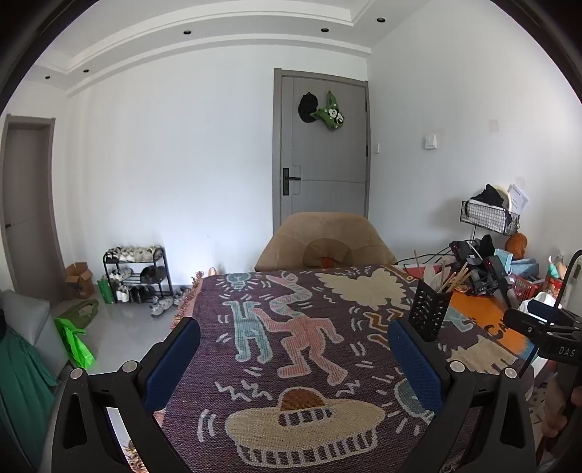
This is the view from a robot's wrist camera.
Q1. Of point (368, 424) and point (244, 186), which is a longer way from the camera?
A1. Point (244, 186), I'd say.

Q2. How far away from the viewer does the floor at (120, 328) sit?
A2. Looks like 1.37 m.

Q3. Depth estimate for point (258, 191), please.
A3. 1.82 m from the camera.

Q4. Point (435, 224): more than 0.56 m from the lens or not? (Y/N)
A4. Y

Q5. distance from camera to point (314, 92)?
A5. The depth is 1.58 m.

Q6. distance camera point (258, 153)
A6. Roughly 1.71 m from the viewpoint.

